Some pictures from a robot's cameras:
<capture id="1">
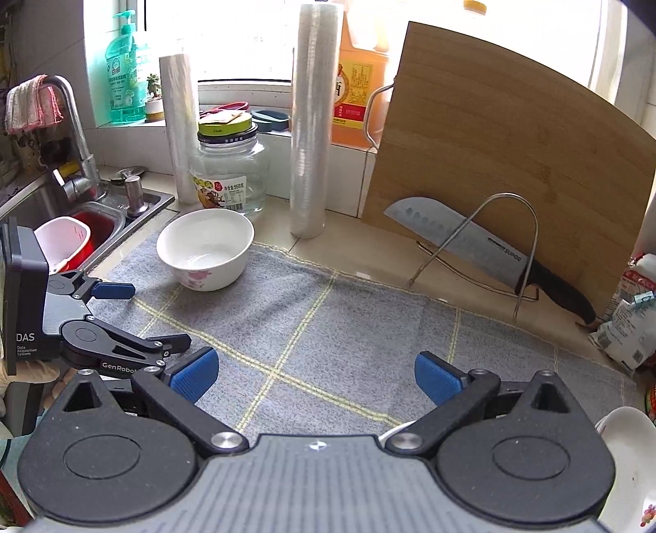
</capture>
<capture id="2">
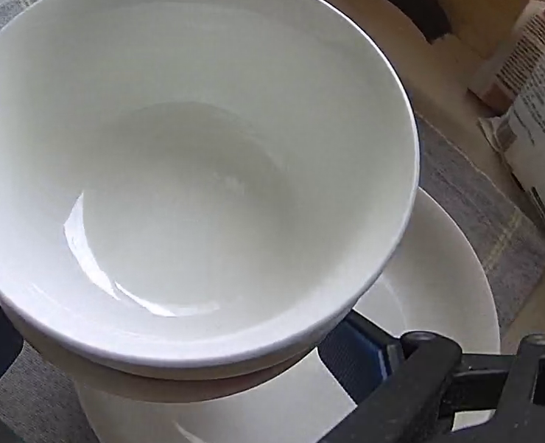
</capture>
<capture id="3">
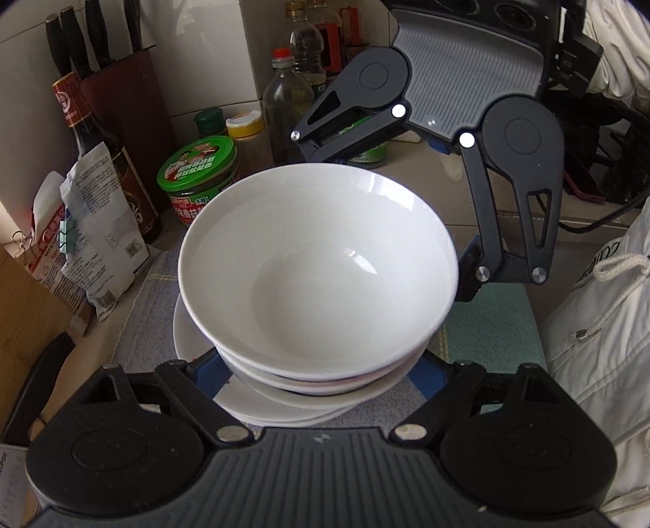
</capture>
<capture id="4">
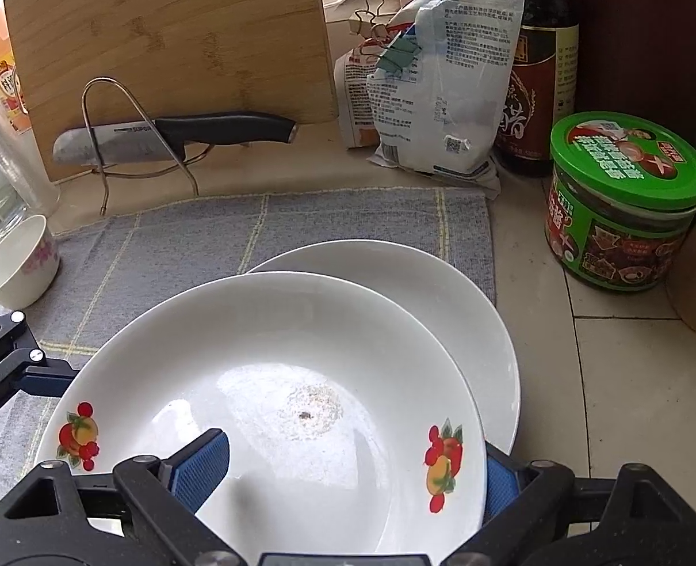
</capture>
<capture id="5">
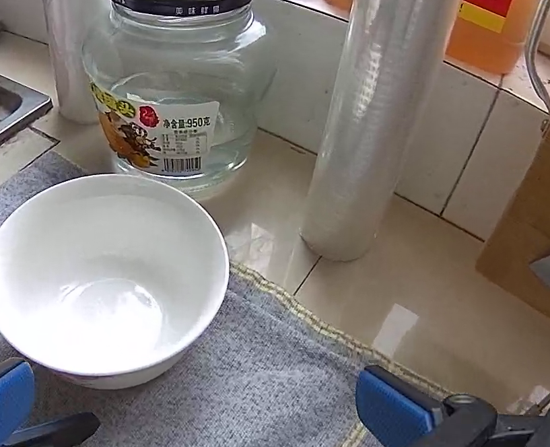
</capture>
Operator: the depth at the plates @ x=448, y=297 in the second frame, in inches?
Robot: 9.5
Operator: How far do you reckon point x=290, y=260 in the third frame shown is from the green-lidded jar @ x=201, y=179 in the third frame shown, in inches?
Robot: 7.9
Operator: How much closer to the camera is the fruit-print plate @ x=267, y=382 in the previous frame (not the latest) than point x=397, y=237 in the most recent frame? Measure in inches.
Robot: 6.1
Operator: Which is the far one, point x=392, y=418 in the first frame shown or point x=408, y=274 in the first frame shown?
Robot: point x=408, y=274 in the first frame shown
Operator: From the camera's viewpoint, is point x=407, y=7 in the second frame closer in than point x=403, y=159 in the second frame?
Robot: no
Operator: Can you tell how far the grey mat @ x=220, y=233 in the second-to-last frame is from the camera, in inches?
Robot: 13.6
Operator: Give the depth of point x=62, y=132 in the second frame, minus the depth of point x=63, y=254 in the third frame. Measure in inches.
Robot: -3.8
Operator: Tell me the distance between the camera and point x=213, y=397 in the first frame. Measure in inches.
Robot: 9.5
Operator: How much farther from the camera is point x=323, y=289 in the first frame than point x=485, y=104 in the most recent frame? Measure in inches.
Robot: 2.5
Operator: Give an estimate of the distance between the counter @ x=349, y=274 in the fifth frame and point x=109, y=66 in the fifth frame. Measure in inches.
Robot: 7.2
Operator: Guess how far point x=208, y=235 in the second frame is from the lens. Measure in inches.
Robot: 5.6
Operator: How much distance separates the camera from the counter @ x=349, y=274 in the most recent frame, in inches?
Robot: 11.7
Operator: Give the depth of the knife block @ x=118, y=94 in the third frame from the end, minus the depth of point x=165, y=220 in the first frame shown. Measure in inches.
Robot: -6.9
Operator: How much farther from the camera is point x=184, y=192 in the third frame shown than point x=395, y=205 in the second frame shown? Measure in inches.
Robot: 7.5
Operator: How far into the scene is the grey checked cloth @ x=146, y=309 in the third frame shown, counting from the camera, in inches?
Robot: 11.1
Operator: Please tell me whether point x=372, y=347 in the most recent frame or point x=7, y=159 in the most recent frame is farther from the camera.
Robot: point x=7, y=159 in the most recent frame
